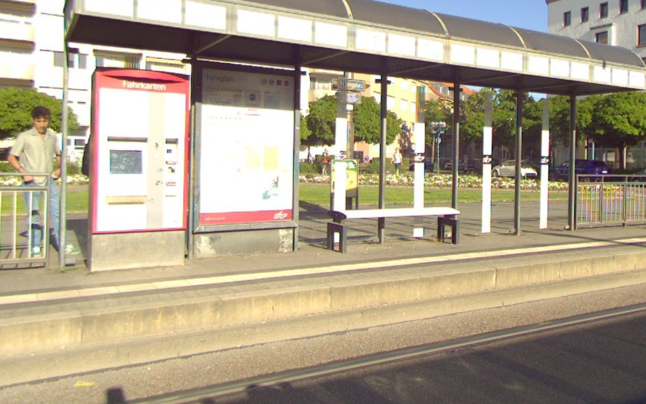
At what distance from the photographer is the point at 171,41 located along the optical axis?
630cm

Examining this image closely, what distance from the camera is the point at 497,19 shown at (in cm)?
715

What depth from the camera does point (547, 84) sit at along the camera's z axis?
9160 millimetres

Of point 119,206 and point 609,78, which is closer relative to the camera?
point 119,206

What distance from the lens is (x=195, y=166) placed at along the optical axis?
643 cm

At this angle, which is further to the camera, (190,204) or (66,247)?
(66,247)

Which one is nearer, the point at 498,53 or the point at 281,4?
the point at 281,4

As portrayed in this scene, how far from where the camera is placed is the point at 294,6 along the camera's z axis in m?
5.57

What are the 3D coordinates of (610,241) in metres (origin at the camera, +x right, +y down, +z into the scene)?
(3.94, 0.52, 7.58)

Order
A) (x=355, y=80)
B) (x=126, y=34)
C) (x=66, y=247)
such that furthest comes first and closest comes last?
(x=355, y=80), (x=66, y=247), (x=126, y=34)

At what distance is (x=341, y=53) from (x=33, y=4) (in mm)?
44851

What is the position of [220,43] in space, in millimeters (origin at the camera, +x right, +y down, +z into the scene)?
(-1198, -1779, 6579)

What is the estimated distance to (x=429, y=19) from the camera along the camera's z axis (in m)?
6.36

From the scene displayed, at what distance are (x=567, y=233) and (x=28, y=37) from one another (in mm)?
45250

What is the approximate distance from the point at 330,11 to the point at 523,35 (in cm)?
302

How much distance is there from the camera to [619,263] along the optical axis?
705cm

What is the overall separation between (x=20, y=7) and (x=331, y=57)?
4502 centimetres

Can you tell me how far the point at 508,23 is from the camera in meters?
7.22

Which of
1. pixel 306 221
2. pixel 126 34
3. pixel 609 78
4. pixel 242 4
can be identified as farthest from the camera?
pixel 306 221

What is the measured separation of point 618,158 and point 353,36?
42.8m

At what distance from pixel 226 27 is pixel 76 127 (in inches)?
79.9

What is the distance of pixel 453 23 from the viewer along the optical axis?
6.58m

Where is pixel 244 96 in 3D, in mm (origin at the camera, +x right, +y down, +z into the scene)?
(-924, -1210, 6697)
